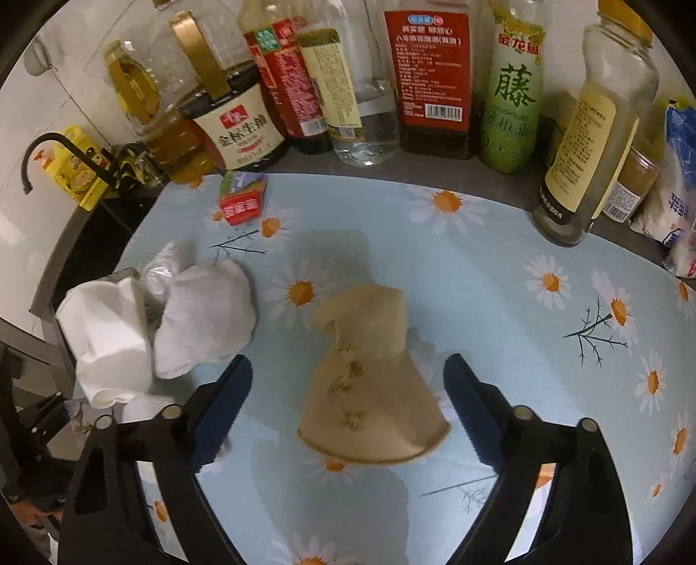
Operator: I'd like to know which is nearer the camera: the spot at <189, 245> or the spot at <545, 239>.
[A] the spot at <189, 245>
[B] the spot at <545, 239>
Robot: [B]
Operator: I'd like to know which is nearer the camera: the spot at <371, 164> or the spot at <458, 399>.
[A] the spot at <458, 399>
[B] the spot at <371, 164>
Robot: [A]
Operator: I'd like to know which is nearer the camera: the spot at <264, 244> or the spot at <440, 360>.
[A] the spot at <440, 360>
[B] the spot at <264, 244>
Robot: [A]
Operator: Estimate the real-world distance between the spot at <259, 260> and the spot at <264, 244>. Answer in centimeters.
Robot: 1.5 centimetres
